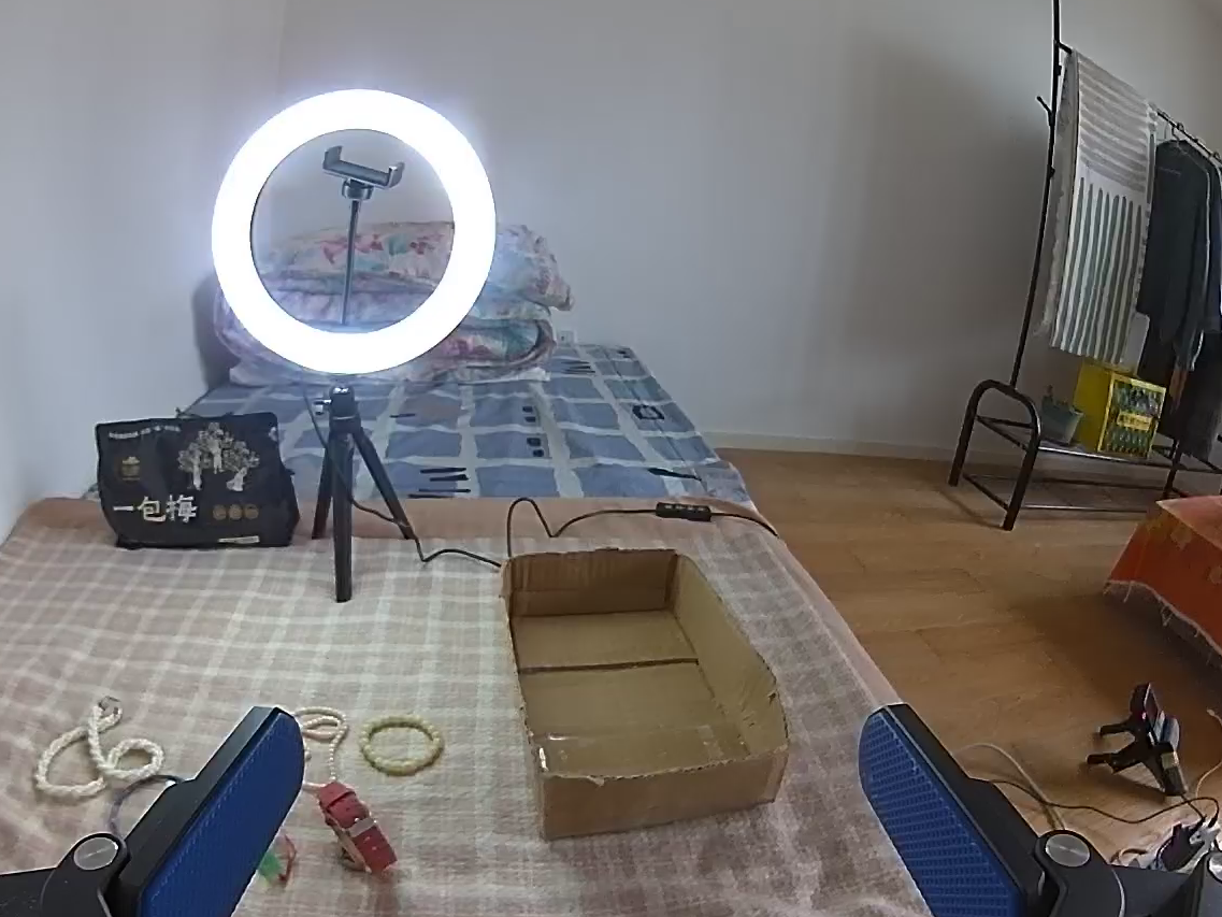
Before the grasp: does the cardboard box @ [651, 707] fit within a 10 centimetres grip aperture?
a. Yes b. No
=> b.
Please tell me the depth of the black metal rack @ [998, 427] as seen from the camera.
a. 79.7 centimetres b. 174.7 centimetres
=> b.
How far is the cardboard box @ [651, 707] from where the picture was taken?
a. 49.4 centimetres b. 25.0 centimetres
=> a.
